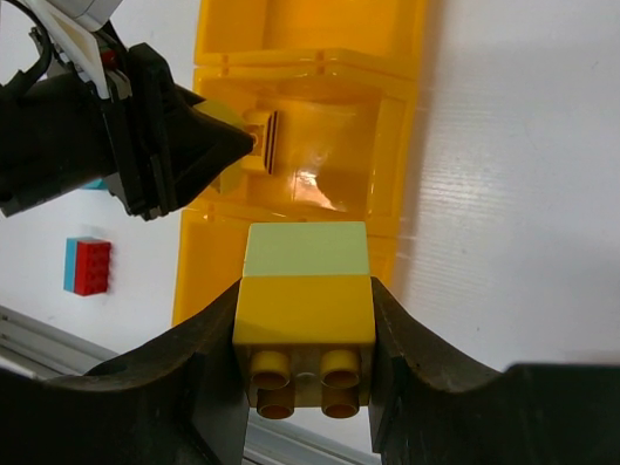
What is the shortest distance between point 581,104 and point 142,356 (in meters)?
0.34

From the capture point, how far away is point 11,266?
2.210ft

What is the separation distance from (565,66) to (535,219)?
0.369 ft

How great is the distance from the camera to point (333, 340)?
0.345ft

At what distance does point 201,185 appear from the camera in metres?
0.30

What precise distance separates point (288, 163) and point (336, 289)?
1.074ft

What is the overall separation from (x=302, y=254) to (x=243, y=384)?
3.6 cm

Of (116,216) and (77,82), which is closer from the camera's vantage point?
(77,82)

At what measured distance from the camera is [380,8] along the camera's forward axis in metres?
0.38

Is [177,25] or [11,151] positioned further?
[177,25]

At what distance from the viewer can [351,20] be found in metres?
0.40

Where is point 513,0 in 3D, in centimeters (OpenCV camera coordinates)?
(15.3, -17.4, 33.4)

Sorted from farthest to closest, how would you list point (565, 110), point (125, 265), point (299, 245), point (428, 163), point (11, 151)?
point (125, 265) → point (428, 163) → point (565, 110) → point (11, 151) → point (299, 245)

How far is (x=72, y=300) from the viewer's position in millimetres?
609

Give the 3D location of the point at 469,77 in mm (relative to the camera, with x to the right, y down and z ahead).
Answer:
(125, -121, 353)

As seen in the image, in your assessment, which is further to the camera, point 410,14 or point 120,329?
point 120,329

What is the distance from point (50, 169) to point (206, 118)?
0.295ft

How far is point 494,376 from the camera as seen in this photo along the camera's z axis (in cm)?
6.8

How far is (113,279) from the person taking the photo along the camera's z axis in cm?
56.7

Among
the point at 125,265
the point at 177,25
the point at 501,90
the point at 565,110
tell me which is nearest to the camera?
the point at 565,110

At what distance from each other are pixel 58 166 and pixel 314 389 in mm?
183

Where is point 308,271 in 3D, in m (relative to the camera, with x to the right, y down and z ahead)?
(0.000, 0.010, 0.120)

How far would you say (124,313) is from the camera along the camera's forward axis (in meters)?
0.56
